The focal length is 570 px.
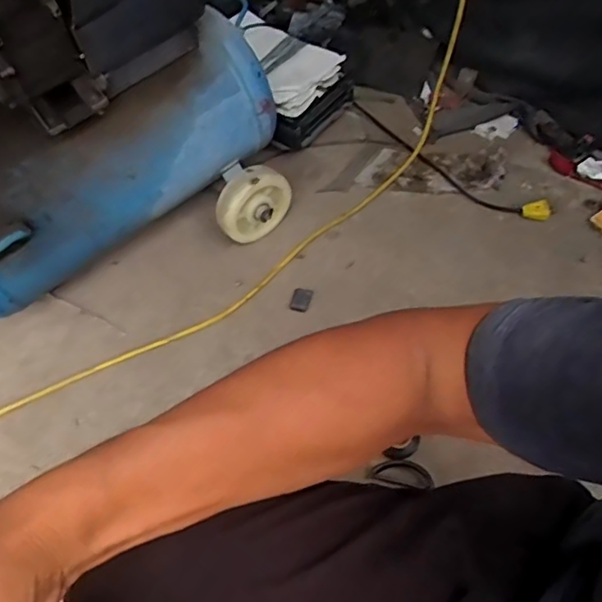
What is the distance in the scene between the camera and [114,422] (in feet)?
2.792

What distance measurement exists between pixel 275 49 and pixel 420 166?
0.320m

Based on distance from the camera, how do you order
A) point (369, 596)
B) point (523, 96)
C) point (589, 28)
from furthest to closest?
point (523, 96) > point (589, 28) > point (369, 596)

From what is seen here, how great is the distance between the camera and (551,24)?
698 millimetres

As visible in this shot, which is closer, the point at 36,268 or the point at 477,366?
the point at 477,366

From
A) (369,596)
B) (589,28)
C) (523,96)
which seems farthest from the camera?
(523,96)

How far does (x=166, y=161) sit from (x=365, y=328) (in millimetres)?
567

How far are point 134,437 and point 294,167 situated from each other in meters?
0.788

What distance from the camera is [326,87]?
0.946 metres

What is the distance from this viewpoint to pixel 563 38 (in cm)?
70.2

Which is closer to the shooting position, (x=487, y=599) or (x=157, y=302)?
(x=487, y=599)

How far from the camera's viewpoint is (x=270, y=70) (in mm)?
998

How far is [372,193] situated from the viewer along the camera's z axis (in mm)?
975

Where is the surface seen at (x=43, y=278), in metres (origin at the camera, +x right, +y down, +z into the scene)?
(-0.367, -0.032, 0.811)

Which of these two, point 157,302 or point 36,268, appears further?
point 157,302

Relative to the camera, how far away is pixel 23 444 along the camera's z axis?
2.671 ft

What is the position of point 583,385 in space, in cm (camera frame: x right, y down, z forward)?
(13.4, 4.0, 27.0)

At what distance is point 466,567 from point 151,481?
246 mm

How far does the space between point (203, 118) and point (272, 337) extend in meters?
0.341

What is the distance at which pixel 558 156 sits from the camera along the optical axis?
2.840ft

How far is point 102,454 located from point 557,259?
0.781 meters

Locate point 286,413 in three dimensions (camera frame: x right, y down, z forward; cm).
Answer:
(-0.8, 6.1, 30.9)

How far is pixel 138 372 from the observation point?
87.8cm
